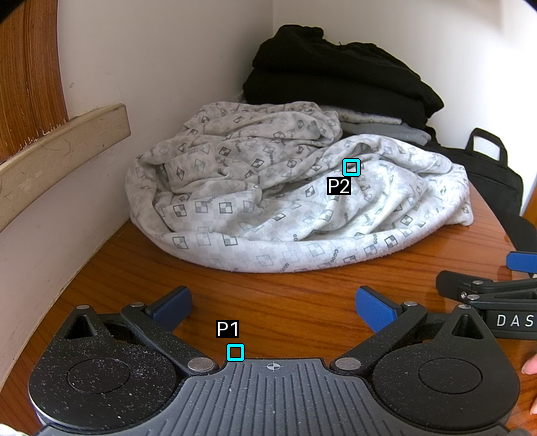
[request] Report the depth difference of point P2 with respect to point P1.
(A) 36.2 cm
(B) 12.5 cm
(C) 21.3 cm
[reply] B
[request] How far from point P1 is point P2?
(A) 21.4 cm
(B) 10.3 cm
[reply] A
